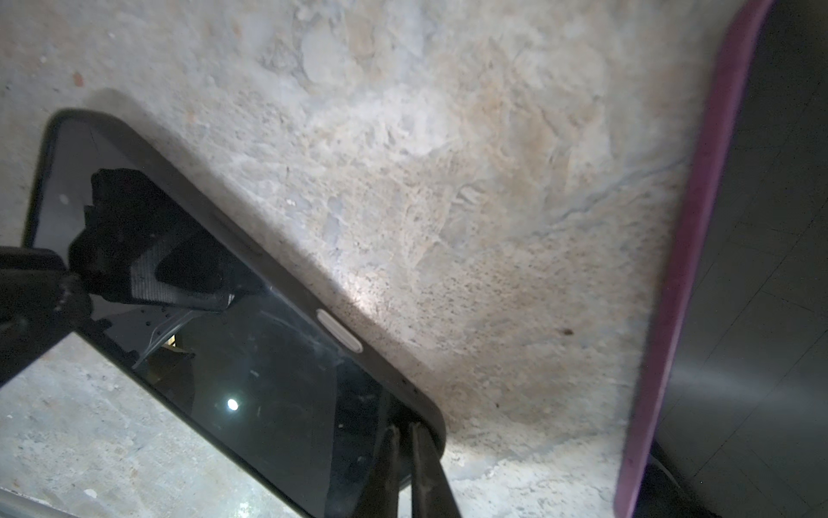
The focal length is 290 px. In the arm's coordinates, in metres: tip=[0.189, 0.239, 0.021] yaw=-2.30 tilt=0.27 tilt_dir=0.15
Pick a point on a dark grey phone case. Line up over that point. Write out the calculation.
Dark grey phone case: at (286, 286)
Where the gripper would land: (397, 440)
Offset right in the image ≈ -0.033 m
Offset up in the image ≈ 0.048 m
Image right, in the arm's axes = (cos(yaw), sin(yaw)) = (cos(-2.30), sin(-2.30)) = (-0.666, -0.746)
Image up, in the arm's axes = (-sin(yaw), cos(yaw)) = (0.746, -0.666)
Move = offset right × image right + offset up × image up = -0.033 × (-0.666, -0.746) + 0.048 × (0.746, -0.666) = (0.058, -0.007) m
Goal = tip + move = (0.189, 0.239) + (0.058, -0.007) = (0.247, 0.232) m
Distance to move = √(0.058² + (-0.007)²) = 0.058 m
Lined up before moving (within 0.02 m)? 0.058 ≥ 0.02, so no
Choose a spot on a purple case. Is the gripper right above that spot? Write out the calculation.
Purple case: at (672, 270)
Where the gripper would land: (397, 440)
Offset right in the image ≈ 0.070 m
Offset up in the image ≈ 0.057 m
Image right, in the arm's axes = (cos(yaw), sin(yaw)) = (cos(-2.30), sin(-2.30)) = (-0.666, -0.746)
Image up, in the arm's axes = (-sin(yaw), cos(yaw)) = (0.746, -0.666)
Move = offset right × image right + offset up × image up = 0.070 × (-0.666, -0.746) + 0.057 × (0.746, -0.666) = (-0.004, -0.090) m
Goal = tip + move = (0.189, 0.239) + (-0.004, -0.090) = (0.185, 0.149) m
Distance to move = √((-0.004)² + (-0.090)²) = 0.090 m
Lined up (within 0.02 m)? 0.090 ≥ 0.02, so no
